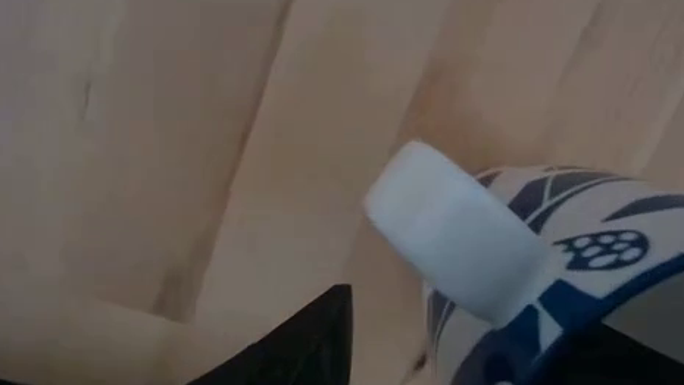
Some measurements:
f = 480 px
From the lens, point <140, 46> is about 6.4 inches away.
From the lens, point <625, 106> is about 6.7 inches away.
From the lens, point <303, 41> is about 6.4 inches away.
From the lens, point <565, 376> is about 2.8 inches away.
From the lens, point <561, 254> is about 3.4 inches away.
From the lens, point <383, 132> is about 6.7 inches away.
